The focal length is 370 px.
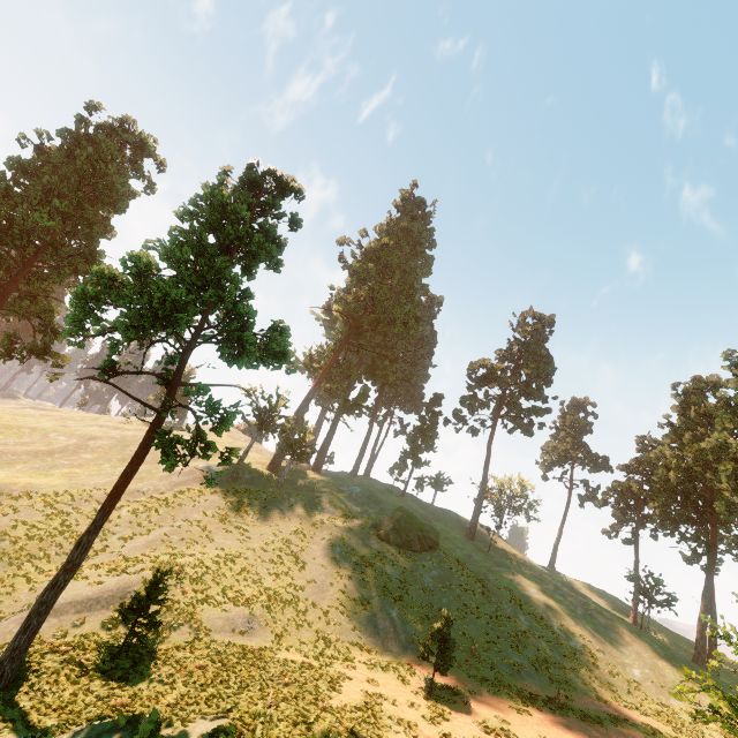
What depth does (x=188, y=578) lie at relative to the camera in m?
21.2

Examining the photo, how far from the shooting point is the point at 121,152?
1407 inches

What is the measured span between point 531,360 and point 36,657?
186 ft

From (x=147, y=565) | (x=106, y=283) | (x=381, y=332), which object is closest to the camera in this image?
(x=106, y=283)

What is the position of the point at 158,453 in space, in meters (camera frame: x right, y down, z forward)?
(-24.11, 9.71, 42.28)

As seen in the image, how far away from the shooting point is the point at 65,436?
42.0 meters

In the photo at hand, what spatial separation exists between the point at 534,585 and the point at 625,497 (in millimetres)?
20913

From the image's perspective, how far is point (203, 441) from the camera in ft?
46.0

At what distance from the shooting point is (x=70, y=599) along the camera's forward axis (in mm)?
17547

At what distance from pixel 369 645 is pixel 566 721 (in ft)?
35.3

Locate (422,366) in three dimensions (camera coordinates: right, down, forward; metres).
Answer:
(9.65, -0.52, 66.38)

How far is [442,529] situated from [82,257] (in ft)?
146

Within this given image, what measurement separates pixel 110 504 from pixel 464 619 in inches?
983

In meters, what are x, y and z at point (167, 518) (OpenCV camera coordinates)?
(-15.92, 11.82, 29.20)

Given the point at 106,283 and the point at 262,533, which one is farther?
the point at 262,533

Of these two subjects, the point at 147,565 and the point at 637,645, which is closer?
the point at 147,565

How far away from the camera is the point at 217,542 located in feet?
88.3

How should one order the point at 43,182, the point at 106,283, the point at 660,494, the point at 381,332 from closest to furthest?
the point at 106,283 → the point at 43,182 → the point at 660,494 → the point at 381,332

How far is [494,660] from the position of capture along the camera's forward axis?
23781 mm

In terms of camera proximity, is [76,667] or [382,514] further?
[382,514]

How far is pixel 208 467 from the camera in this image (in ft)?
124

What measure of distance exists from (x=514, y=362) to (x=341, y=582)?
45460mm

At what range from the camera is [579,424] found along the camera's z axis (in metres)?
64.5
